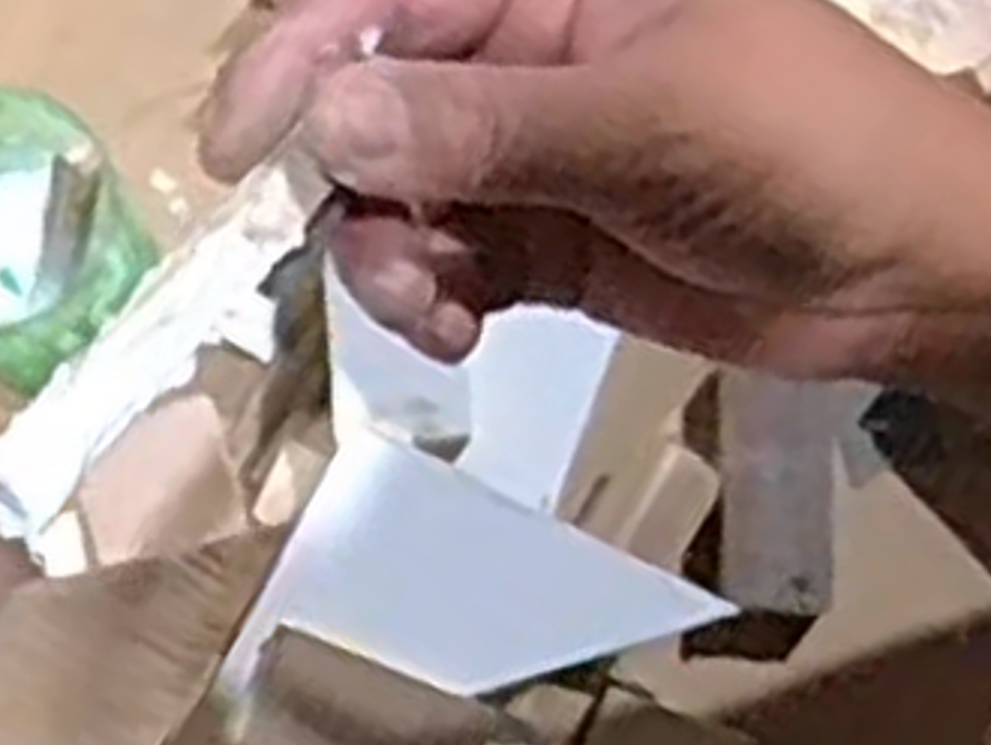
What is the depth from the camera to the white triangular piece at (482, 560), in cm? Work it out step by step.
Edges: (340, 442), (712, 626)
Actual span across the view ~ 9.8 cm
Apparent span = sqrt((712 - 340)**2 + (626 - 442)**2) = 415 px
Focal length ~ 2090 px
Depth = focal length * actual span / apparent span = 2090 * 9.8 / 415 = 49.4 cm
